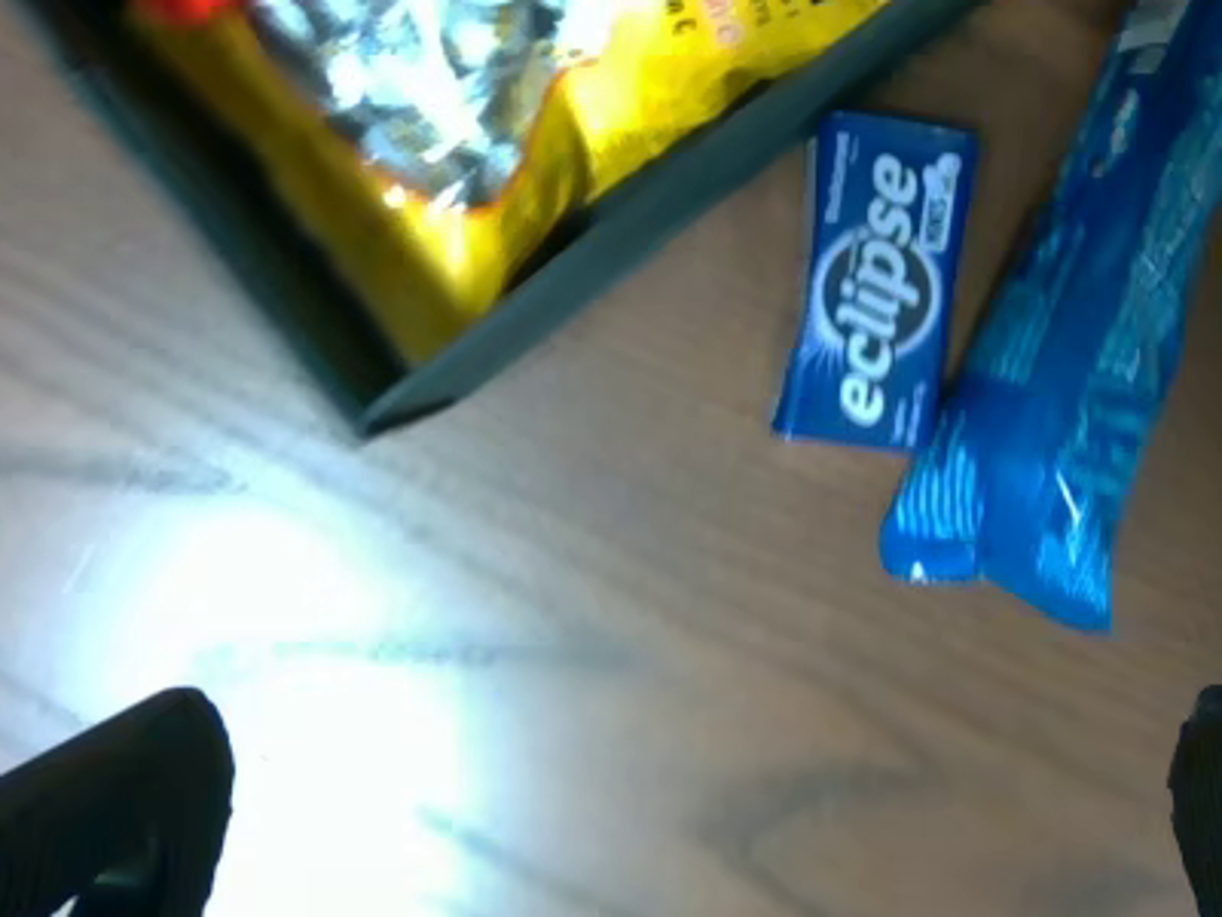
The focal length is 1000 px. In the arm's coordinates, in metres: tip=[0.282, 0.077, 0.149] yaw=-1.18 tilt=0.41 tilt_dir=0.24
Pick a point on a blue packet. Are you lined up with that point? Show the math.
Blue packet: pixel (890, 166)
Going straight down, the gripper lands at: (650, 523)
Gap right in the image ≈ 0.055 m
Gap up in the image ≈ 0.087 m
Image right, in the arm's axes = (cos(yaw), sin(yaw)) = (cos(-1.18), sin(-1.18)) = (0.381, -0.925)
Image up, in the arm's axes = (-sin(yaw), cos(yaw)) = (0.925, 0.381)
Move = gap right · image right + gap up · image up = 0.055 · (0.381, -0.925) + 0.087 · (0.925, 0.381) = (0.101, -0.018) m
Goal = tip + move = (0.282, 0.077) + (0.101, -0.018) = (0.383, 0.059) m
Distance to move = √(0.101² + (-0.018)²) = 0.103 m
Lined up (within 0.02 m)? 0.103 ≥ 0.02, so no
